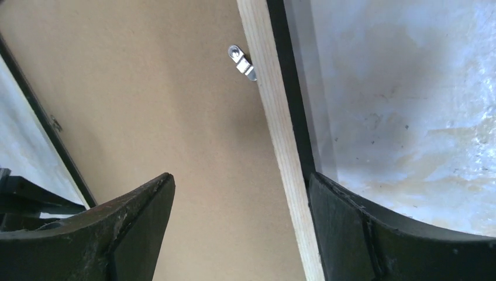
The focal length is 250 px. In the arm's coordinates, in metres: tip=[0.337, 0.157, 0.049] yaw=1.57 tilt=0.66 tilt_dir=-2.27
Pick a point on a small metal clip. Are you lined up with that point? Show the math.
Small metal clip: pixel (245, 67)
Going straight down, the gripper lands at: (264, 155)
Offset right in the picture ≈ -0.013 m
Offset up in the picture ≈ 0.058 m
Picture right, in the arm's axes = (cos(yaw), sin(yaw)) = (cos(1.57), sin(1.57)) = (0.001, 1.000)
Picture up, in the arm's axes = (-sin(yaw), cos(yaw)) = (-1.000, 0.001)
Move = offset right · picture right + offset up · picture up = -0.013 · (0.001, 1.000) + 0.058 · (-1.000, 0.001) = (-0.058, -0.013) m
Goal = tip + move = (0.337, 0.157) + (-0.058, -0.013) = (0.279, 0.144) m
Distance to move = √((-0.058)² + (-0.013)²) = 0.059 m
Lined up (within 0.02 m)? 0.059 ≥ 0.02, so no
